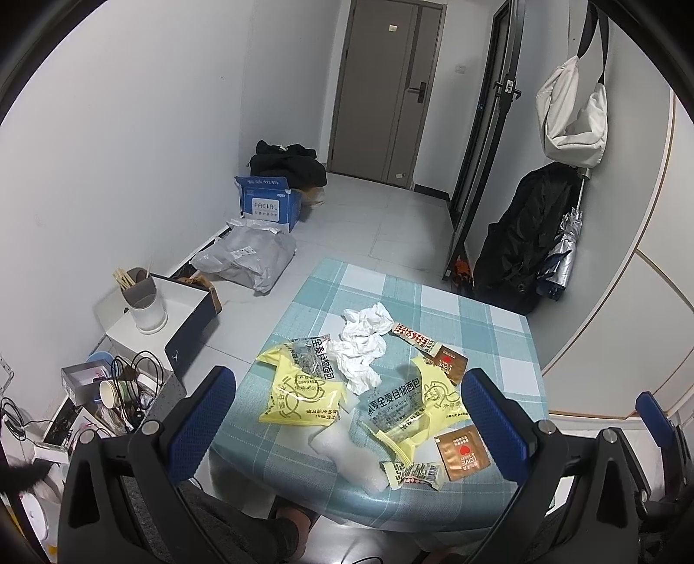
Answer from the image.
The estimated depth of the spot at (523, 232) from the camera is 51 centimeters.
Straight-line distance, the spot at (237, 175) to the spot at (413, 178): 169 centimeters.
The camera sees the spot at (237, 175) at a depth of 116 centimeters.
In this image, the depth of the spot at (405, 350) is roughly 37 centimeters.
The spot at (311, 151) appears at a camera distance of 149 centimeters.
The distance between the camera and the spot at (431, 123) comes out to 191 centimeters.
As far as I can tell, the spot at (297, 181) is 120 centimeters from the camera.
The distance between the lens and the spot at (413, 178) is 228 centimeters.
